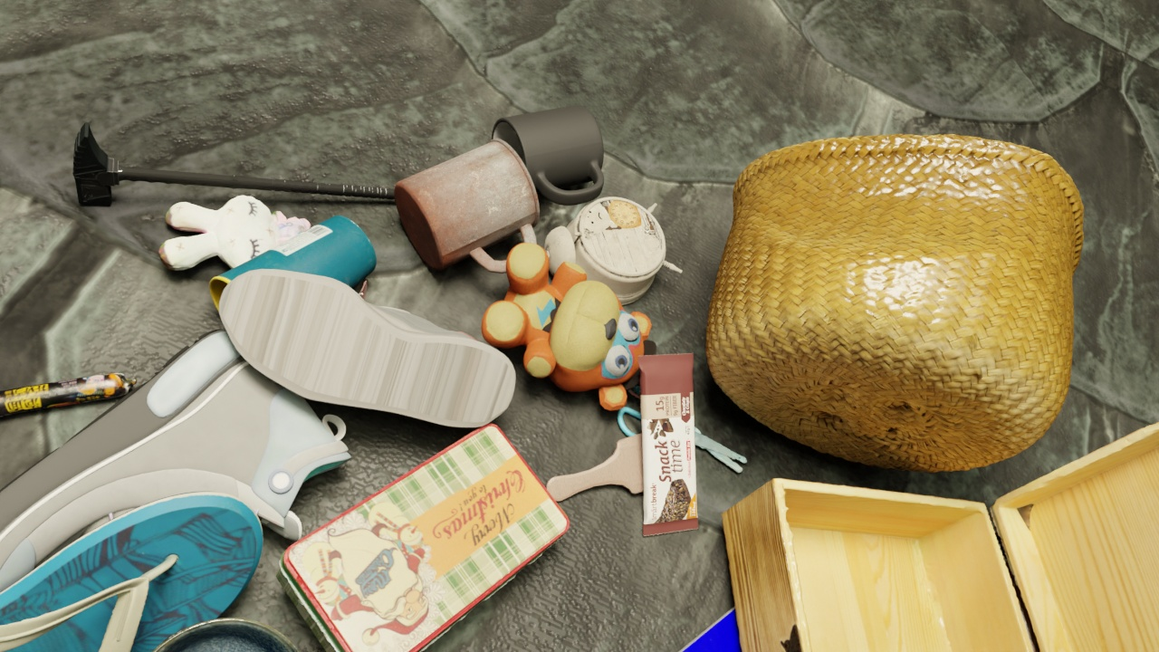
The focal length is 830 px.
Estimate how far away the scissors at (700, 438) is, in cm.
77.5
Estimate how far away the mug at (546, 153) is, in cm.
82.3
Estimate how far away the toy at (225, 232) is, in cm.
71.7
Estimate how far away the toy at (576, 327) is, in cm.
74.4
